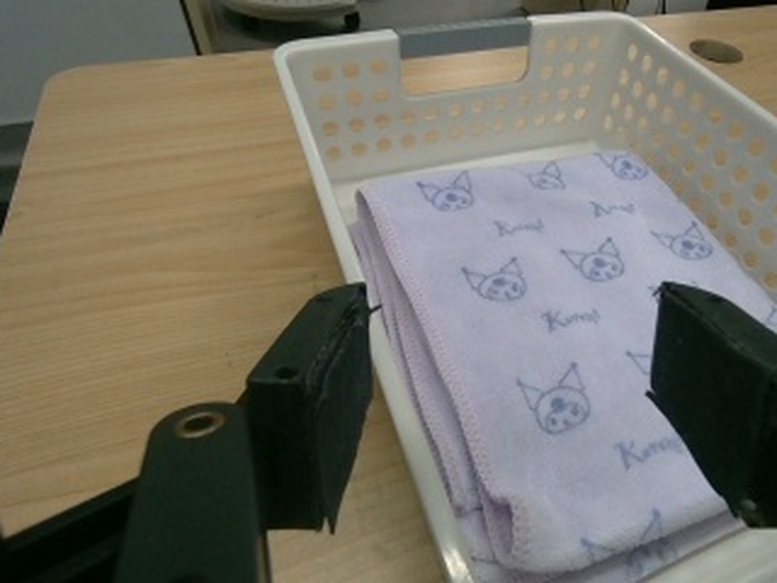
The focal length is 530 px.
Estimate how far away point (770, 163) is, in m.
0.245
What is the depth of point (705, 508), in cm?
18.0
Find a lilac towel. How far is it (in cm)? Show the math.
Pixel: (520, 256)
Opposite edges: (545, 162), (695, 547)
Span in pixels = sqrt((695 - 545)^2 + (547 - 162)^2) = 413 px
Actual span: about 19.3 cm
Distance = focal length * actual span / span in pixels = 530 * 19.3 / 413 = 24.8 cm
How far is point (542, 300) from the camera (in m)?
0.229
